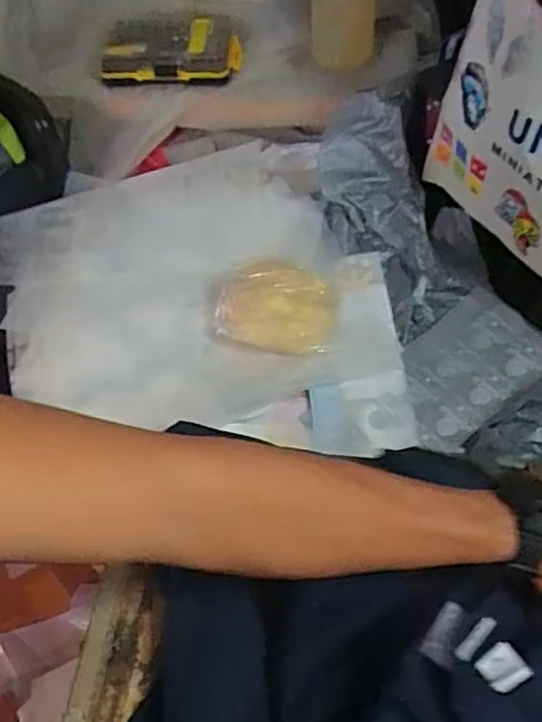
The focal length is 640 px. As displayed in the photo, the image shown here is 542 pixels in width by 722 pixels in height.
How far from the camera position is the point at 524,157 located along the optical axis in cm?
63.9

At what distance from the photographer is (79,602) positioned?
4.214ft

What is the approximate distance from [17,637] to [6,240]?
2.594ft

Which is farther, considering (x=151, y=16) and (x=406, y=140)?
(x=151, y=16)

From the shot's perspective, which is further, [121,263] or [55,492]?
[121,263]

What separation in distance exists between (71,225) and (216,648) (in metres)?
0.666

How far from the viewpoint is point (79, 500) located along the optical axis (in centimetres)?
26.1

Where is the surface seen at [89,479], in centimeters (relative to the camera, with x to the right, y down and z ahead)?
(-7.6, 5.0, 26.9)

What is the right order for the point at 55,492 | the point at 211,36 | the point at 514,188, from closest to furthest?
the point at 55,492
the point at 514,188
the point at 211,36

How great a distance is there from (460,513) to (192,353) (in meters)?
0.512

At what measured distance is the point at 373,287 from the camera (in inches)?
32.83

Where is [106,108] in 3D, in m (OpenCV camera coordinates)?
(-0.257, -0.393, 1.019)

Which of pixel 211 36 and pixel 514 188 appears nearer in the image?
pixel 514 188

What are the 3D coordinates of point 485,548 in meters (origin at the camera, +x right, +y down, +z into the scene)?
(0.133, 0.117, 0.395)

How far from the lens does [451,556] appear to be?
393 millimetres

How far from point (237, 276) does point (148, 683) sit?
49.8 centimetres

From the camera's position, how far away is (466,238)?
2.651ft

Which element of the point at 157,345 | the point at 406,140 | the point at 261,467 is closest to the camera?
the point at 261,467

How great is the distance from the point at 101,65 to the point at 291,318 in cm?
51.8

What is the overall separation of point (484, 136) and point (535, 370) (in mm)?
267

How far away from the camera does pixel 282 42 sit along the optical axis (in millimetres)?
939

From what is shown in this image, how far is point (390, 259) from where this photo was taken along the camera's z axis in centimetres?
87.8

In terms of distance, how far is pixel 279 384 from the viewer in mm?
789
